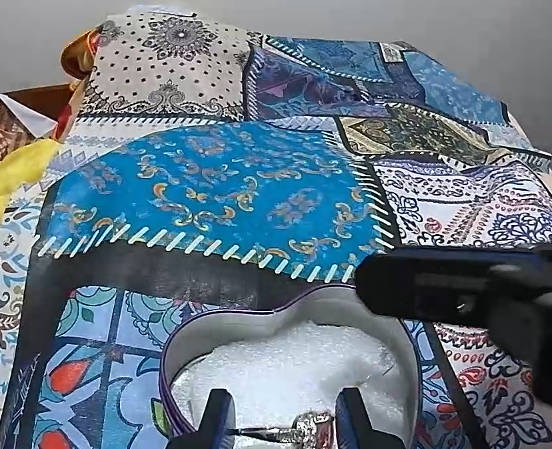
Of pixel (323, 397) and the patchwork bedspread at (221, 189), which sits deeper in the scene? The patchwork bedspread at (221, 189).
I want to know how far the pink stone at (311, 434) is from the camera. 126mm.
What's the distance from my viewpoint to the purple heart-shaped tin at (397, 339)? 159mm.
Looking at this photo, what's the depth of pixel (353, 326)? 173mm.
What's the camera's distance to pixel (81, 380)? 153mm.
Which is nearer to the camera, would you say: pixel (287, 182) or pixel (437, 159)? Pixel (287, 182).
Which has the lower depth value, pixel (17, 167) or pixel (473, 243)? Pixel (473, 243).
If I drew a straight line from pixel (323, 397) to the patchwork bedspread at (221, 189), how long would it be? 169mm.
